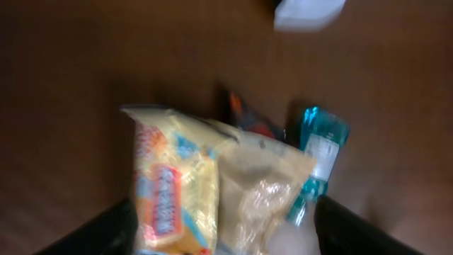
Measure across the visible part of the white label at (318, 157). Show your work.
Physical size: about 5.9 cm
Edge pixels: (313, 175), (325, 138)
Size in the image = sqrt((325 - 313)^2 + (175 - 138)^2) = 39 px
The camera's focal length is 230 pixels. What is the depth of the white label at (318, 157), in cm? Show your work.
Distance from the camera = focal length * physical size / size in the image = 230 * 5.9 / 39 = 34.8 cm
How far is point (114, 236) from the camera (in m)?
0.077
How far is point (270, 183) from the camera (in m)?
0.332
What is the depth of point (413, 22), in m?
0.421
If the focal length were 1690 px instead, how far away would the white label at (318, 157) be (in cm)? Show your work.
Distance from the camera = focal length * physical size / size in the image = 1690 * 5.9 / 39 = 255.7 cm
